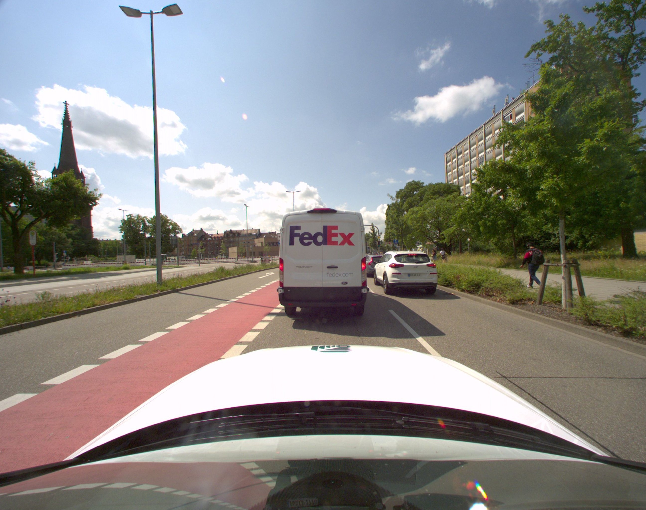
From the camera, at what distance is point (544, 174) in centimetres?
587

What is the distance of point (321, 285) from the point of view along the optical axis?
5231 mm

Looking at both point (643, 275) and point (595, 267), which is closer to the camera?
point (643, 275)

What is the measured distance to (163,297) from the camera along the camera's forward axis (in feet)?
28.8

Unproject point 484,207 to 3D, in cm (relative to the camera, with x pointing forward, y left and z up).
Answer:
(1676, -1091, 316)

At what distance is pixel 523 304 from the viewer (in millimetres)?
6456

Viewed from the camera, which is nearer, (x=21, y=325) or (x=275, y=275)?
(x=21, y=325)

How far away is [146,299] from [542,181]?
11.8m

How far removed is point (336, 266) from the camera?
206 inches

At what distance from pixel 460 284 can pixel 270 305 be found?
701 centimetres

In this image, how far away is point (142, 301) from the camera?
809cm

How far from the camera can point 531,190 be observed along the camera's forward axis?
5.93m

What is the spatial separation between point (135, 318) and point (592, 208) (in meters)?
20.4

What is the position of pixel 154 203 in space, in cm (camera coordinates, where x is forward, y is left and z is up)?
(1065, 763, 216)

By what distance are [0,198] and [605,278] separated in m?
41.3

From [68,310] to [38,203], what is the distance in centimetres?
2447

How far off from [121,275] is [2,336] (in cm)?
2132

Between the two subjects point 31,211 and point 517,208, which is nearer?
point 517,208

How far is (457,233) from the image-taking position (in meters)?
27.5

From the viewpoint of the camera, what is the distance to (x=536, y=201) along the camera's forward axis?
593cm

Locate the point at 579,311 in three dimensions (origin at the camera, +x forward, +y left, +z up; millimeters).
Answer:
(4834, -5041, -1138)

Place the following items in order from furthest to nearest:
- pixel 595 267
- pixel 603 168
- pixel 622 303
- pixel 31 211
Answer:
pixel 31 211
pixel 595 267
pixel 603 168
pixel 622 303

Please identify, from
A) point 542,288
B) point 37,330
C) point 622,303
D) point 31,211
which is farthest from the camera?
point 31,211
